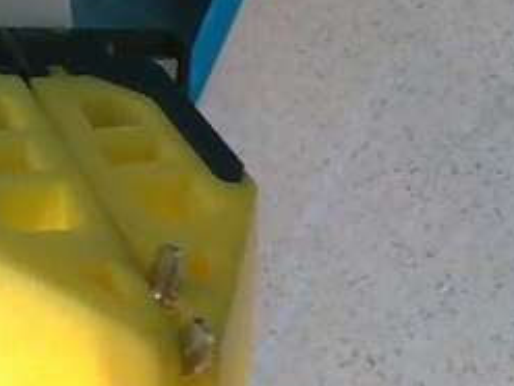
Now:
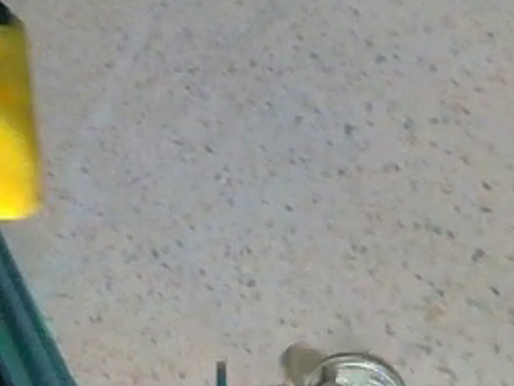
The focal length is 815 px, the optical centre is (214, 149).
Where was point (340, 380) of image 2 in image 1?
out of view
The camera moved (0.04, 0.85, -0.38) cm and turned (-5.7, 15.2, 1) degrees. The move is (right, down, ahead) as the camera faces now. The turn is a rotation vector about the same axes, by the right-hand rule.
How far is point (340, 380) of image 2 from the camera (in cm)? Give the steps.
Match in image 1: out of view, so can't triangulate
Depth by eye ≈ 28.2 cm
